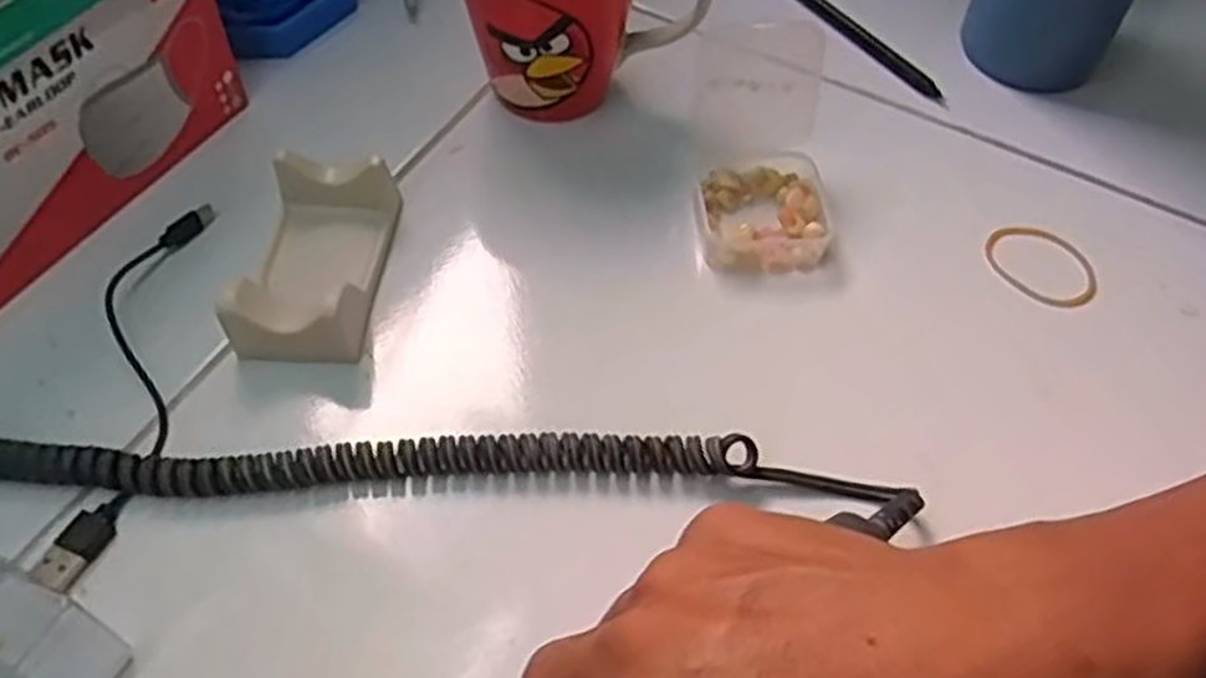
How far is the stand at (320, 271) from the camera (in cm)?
36.6
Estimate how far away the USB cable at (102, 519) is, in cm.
34.3
